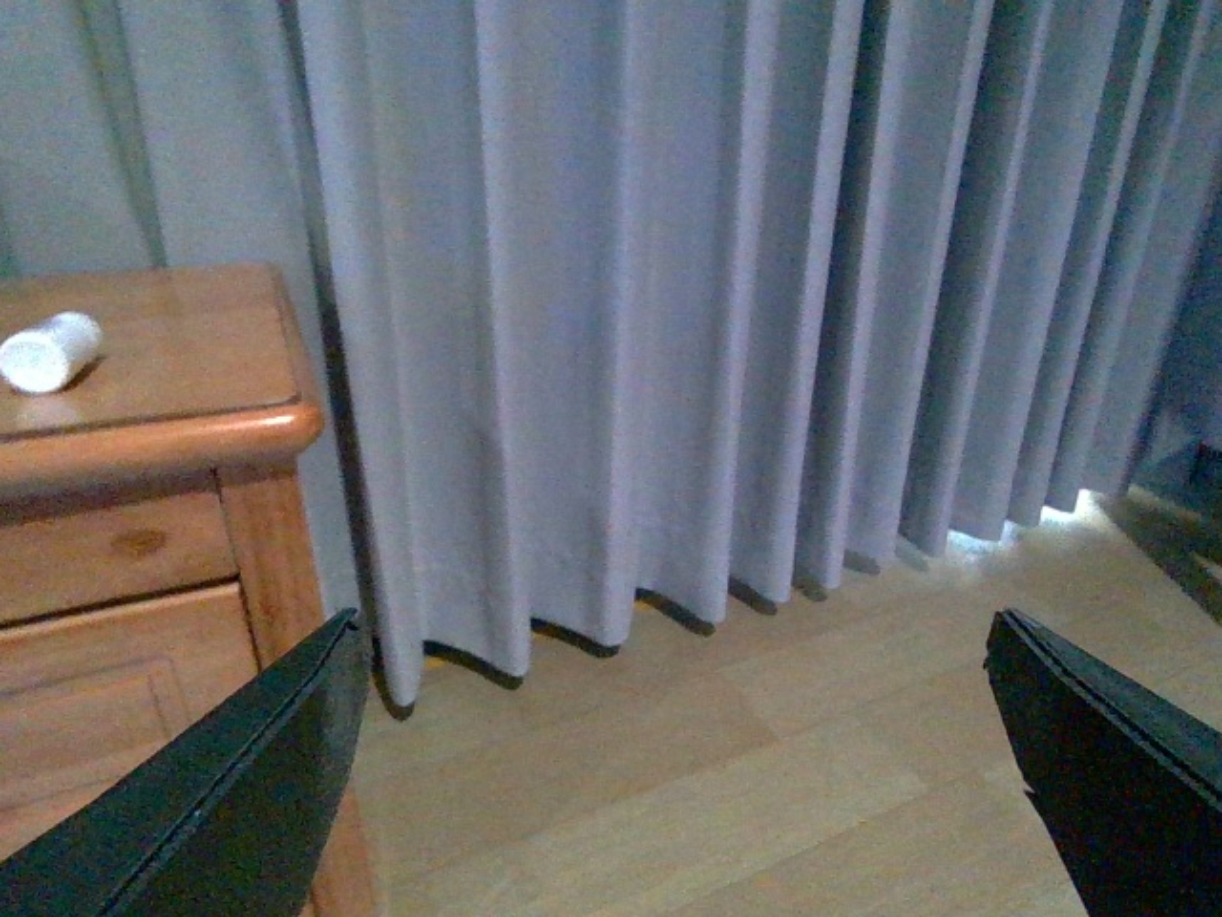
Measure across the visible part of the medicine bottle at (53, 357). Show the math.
Real size ~ 3.1 cm
Opposite edges: (38, 325), (66, 385)
Size in pixels = sqrt((66 - 38)**2 + (385 - 325)**2) = 66 px
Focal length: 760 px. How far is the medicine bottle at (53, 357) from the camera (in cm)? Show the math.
Depth = focal length * real size / size in pixels = 760 * 3.1 / 66 = 35.7 cm
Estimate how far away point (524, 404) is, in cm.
82.3
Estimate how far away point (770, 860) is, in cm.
73.8
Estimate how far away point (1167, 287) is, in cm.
116.7
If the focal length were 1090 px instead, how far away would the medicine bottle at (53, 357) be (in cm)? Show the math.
Depth = focal length * real size / size in pixels = 1090 * 3.1 / 66 = 51.2 cm
